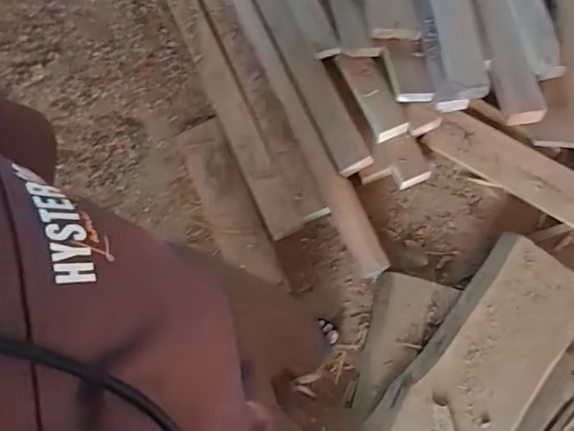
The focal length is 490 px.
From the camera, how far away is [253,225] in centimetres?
150.6

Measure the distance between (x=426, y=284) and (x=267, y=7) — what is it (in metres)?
1.074

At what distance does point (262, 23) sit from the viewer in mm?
1664

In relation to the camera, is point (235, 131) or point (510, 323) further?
point (235, 131)

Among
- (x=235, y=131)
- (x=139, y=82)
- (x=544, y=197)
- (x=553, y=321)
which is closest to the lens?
(x=553, y=321)

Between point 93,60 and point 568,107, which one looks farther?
point 93,60

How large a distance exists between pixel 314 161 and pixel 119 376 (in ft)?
4.158

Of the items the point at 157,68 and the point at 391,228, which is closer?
the point at 391,228

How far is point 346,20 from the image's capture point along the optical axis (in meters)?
1.540

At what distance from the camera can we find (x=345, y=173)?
55.54 inches

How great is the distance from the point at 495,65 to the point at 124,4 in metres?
1.329

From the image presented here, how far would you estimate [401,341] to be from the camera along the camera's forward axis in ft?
4.304

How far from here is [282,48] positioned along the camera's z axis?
1611 mm

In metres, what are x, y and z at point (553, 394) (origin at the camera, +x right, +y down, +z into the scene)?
(0.712, 0.476, 1.263)

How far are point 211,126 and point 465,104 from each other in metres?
0.805

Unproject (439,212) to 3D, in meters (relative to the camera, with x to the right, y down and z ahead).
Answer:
(0.465, -0.009, 1.454)

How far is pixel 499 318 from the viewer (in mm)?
1271

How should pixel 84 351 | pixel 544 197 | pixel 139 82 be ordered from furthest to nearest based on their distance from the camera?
pixel 139 82 > pixel 544 197 > pixel 84 351

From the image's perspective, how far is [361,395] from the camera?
1274 millimetres

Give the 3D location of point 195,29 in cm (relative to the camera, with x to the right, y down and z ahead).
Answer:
(-31.3, -64.7, 170.8)

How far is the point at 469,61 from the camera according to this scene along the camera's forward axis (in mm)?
1499

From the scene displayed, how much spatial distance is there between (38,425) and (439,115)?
141.3cm

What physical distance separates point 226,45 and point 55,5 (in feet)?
2.327
